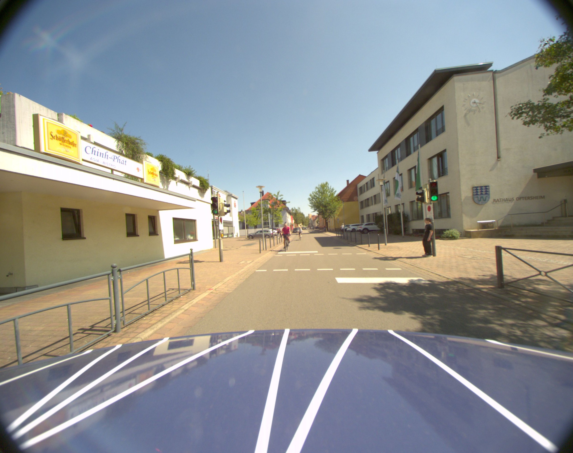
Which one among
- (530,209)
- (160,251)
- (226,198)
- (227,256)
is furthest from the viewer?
(226,198)

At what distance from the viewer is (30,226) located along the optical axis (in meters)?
5.50

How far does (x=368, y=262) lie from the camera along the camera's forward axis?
9096mm

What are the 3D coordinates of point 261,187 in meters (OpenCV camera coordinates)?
(-1.84, -2.95, 14.37)

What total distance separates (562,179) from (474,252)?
11.0 metres

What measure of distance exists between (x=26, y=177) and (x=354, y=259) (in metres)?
10.3

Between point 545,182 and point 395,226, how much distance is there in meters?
10.0

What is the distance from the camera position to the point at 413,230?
67.5 ft

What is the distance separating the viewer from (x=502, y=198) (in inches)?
536

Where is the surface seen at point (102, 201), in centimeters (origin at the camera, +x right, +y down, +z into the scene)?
(-606, -88, 656)

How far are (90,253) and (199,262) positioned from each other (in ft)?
13.5

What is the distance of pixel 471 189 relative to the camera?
1375cm

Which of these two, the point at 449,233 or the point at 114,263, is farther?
the point at 449,233

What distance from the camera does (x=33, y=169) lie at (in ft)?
13.1

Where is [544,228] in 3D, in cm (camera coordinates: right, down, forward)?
(1540, 1, 1208)

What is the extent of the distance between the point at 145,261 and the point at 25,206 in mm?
4644

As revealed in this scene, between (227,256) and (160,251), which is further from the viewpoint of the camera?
(227,256)

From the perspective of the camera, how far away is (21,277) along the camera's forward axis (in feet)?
17.3

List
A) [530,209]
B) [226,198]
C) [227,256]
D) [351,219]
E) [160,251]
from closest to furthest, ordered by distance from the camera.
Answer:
1. [160,251]
2. [227,256]
3. [530,209]
4. [226,198]
5. [351,219]

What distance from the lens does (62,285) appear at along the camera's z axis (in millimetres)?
6152

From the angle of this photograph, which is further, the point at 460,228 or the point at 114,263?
the point at 460,228

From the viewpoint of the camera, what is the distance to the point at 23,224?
535cm

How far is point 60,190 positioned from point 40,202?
192 centimetres
